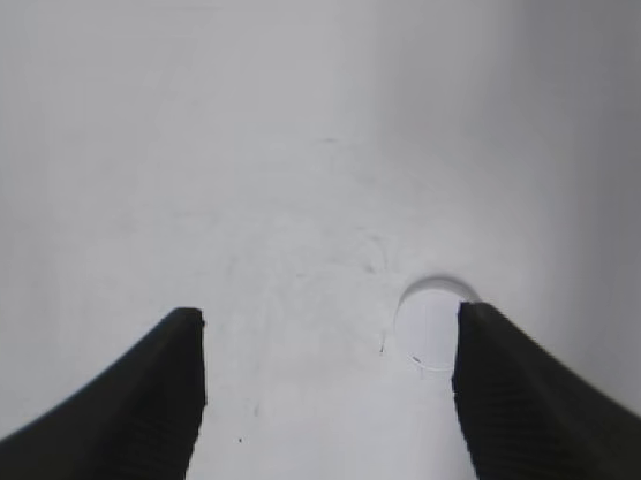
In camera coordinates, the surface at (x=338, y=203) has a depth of 26.0 cm.
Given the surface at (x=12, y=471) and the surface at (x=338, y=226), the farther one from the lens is the surface at (x=338, y=226).
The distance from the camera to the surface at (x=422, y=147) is 24.3 cm.
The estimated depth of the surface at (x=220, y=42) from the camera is 26.2 cm.
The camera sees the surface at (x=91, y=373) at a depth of 32.4 cm.
